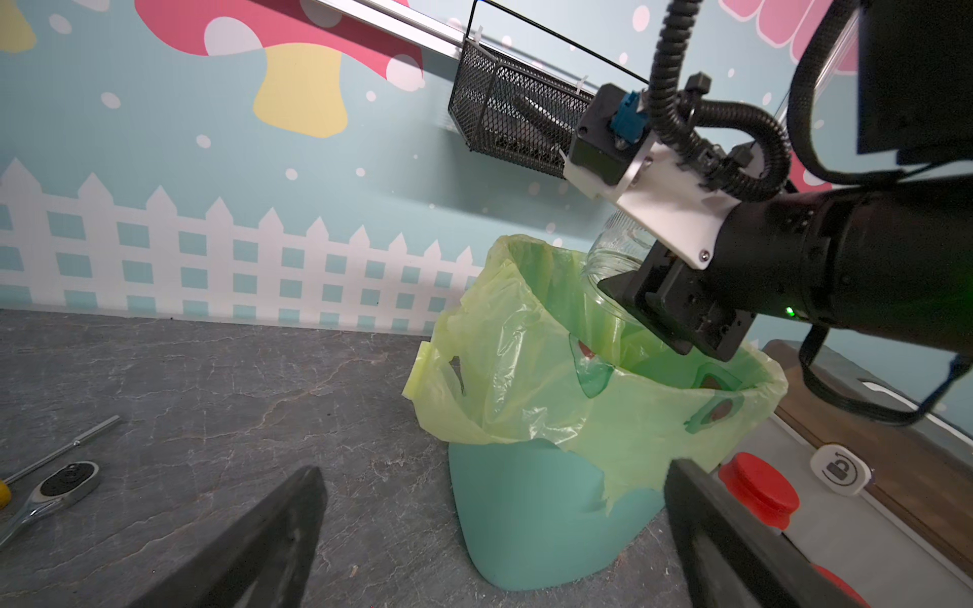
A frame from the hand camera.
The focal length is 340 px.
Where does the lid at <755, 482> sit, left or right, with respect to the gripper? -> right
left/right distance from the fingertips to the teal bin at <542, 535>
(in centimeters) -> 4.0 to the right
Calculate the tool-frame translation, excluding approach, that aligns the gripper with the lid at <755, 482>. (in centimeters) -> 28.4 to the right / 24.6 down
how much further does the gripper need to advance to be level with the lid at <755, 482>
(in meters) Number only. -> 0.178
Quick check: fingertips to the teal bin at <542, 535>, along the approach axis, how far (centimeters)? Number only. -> 9.6
